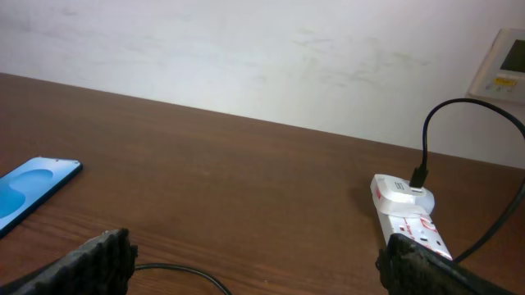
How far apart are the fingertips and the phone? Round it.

38 centimetres

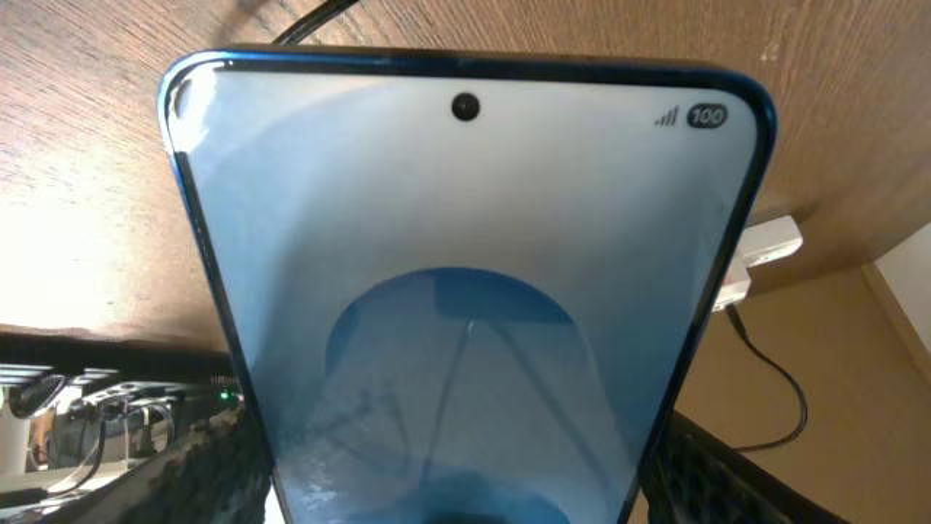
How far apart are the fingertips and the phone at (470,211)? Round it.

5 centimetres

